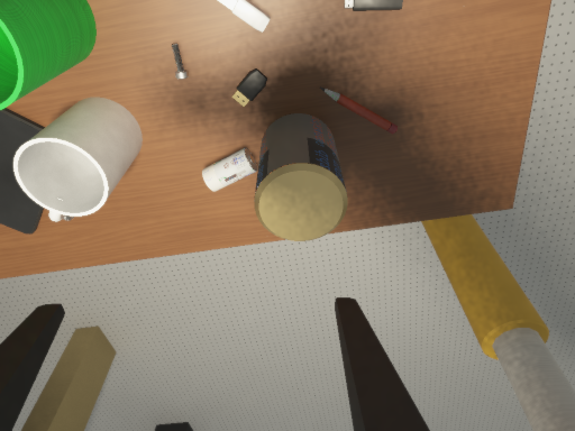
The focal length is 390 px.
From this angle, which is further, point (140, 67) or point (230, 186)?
point (230, 186)

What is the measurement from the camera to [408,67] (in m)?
0.354

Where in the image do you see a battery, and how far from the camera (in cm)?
(229, 170), 38.5 cm

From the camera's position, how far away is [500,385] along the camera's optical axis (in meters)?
1.718

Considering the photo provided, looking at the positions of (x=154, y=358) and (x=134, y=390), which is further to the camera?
(x=134, y=390)

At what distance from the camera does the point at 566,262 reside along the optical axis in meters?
1.305

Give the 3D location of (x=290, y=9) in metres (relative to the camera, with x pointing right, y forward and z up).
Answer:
(0.002, 0.327, 0.171)

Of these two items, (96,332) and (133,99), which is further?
(96,332)

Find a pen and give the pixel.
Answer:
(362,111)

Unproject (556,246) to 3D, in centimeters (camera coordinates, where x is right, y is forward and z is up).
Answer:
(86.4, 126.6, -9.9)

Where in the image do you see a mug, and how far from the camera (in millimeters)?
(70, 170), 371 millimeters

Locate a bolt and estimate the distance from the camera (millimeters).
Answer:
[180, 71], 348 millimeters

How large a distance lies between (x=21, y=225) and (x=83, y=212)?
0.558 feet

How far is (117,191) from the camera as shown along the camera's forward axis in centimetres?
42.9

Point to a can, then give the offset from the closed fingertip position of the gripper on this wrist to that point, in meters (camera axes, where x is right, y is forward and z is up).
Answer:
(299, 180), offset (0.038, 0.163, 0.056)

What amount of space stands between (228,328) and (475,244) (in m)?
1.068

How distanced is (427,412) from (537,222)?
110.6 centimetres

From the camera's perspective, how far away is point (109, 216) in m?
0.447

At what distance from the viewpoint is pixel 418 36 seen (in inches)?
13.35

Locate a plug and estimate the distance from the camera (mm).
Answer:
(249, 86), 356 mm

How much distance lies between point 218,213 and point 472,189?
28.1cm

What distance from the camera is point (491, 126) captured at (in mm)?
386

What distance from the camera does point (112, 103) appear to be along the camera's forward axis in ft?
1.204
